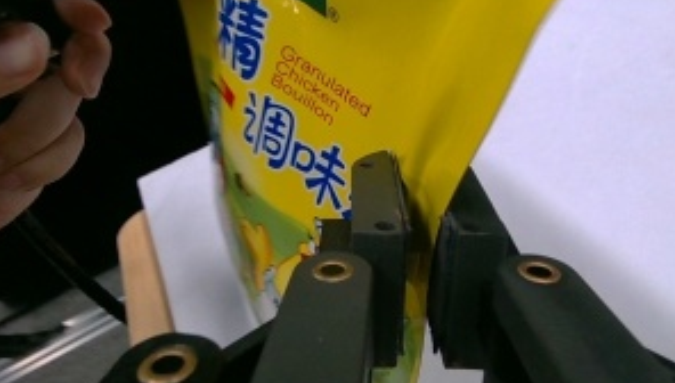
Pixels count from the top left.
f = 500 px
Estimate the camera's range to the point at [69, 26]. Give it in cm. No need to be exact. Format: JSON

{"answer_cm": 19}

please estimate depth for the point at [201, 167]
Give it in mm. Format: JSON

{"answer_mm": 379}

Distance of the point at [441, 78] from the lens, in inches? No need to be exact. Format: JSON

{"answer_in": 4}

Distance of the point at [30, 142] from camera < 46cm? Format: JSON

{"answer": true}

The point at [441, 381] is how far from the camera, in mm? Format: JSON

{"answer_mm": 198}

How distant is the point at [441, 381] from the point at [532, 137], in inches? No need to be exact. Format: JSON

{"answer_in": 6}

